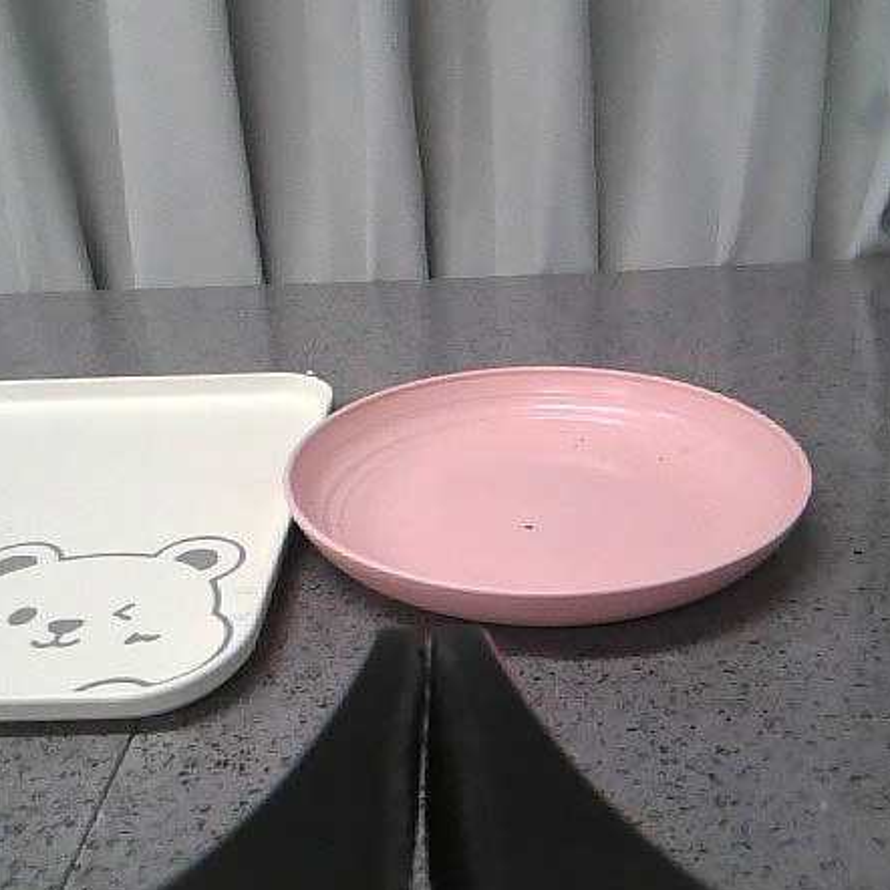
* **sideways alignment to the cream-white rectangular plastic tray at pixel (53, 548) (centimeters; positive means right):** -14.2
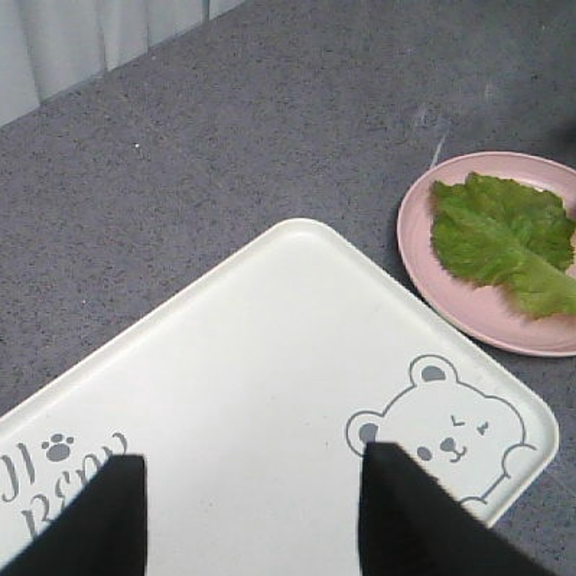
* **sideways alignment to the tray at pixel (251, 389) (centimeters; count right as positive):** 0.9
